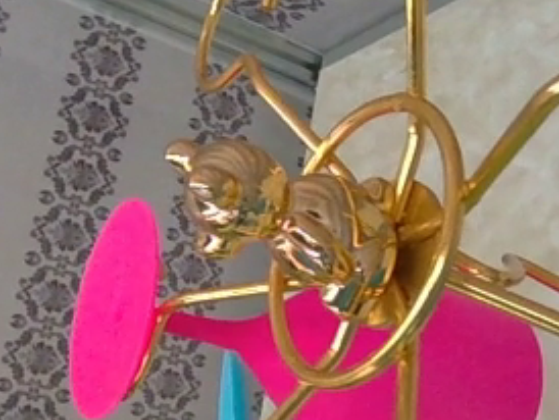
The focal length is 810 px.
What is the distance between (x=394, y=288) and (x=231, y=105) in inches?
28.18

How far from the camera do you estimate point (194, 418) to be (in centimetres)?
80.2

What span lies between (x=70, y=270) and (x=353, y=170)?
0.283 meters

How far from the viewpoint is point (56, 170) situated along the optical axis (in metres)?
0.764

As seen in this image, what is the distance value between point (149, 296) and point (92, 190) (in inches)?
22.08

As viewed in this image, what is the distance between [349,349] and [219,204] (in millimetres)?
55

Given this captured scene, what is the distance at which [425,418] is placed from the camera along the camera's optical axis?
0.296m

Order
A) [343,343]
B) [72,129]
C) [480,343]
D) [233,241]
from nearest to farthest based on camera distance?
[233,241]
[343,343]
[480,343]
[72,129]

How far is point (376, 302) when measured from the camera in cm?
17.5

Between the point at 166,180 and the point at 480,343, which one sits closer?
the point at 480,343

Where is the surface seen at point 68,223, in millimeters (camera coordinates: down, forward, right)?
(13, 764, -203)

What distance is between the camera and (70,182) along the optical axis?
30.35 inches

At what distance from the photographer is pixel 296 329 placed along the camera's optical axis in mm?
292

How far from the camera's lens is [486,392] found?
303mm

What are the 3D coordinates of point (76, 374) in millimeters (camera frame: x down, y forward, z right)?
(60, 285, -74)

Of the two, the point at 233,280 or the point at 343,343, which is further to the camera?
the point at 233,280

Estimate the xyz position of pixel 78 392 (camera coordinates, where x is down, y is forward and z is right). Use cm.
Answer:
(6.5, 27.7, -7.2)

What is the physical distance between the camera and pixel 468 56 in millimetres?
648

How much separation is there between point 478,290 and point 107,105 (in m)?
0.635

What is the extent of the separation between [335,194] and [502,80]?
1.537 feet

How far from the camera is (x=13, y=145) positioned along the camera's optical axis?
2.448 ft

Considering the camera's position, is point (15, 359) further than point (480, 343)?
Yes

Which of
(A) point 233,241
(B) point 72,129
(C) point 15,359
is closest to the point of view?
(A) point 233,241
